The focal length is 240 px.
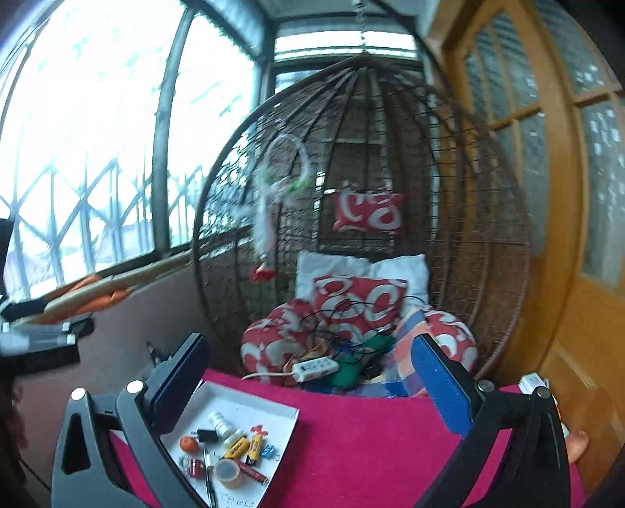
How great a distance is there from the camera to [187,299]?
0.713 metres

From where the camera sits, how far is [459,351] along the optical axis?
0.476 m

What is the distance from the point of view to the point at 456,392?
6.6 cm

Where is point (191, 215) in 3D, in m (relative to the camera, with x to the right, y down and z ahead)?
(-0.551, -0.218, 0.996)

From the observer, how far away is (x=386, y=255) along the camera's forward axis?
1.035 m

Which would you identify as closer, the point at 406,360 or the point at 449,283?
the point at 406,360

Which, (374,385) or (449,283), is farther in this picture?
(449,283)

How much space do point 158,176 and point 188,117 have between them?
0.437 metres

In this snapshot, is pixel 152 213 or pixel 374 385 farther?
pixel 152 213

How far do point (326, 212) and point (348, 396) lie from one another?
752 millimetres

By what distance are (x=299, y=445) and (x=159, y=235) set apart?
30.41 inches

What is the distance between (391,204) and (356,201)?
14.2 cm

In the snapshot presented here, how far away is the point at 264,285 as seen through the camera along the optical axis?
0.877m

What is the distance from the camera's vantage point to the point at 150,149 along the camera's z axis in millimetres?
669

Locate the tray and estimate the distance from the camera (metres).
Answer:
(281,414), 0.443 metres

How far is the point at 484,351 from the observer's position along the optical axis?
50.2cm

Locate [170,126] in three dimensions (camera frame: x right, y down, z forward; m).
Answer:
(-0.498, -0.482, 0.639)

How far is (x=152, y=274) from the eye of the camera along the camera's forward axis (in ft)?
1.961
